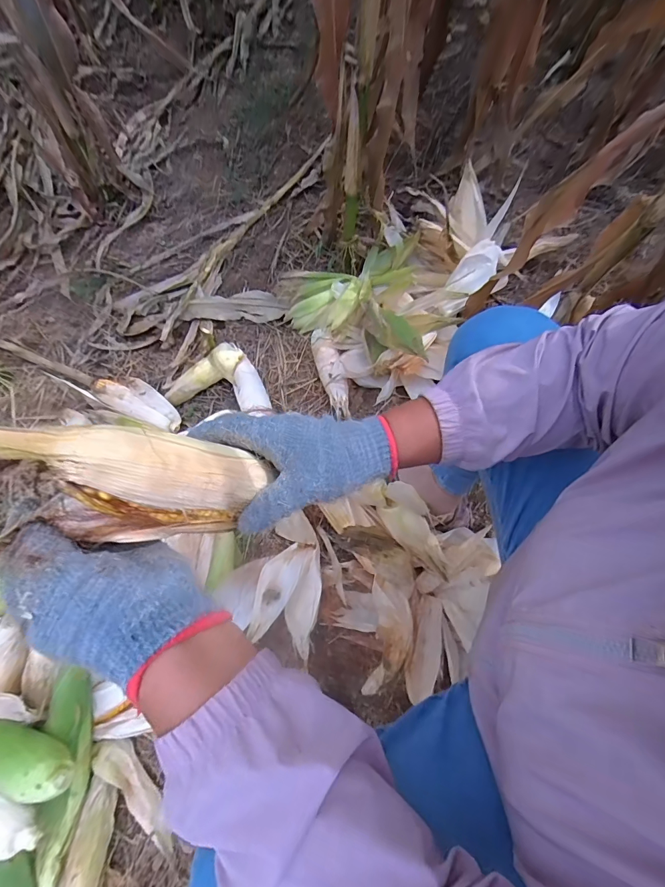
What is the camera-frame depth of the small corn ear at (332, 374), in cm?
89.5
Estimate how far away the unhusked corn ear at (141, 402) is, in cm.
88.2
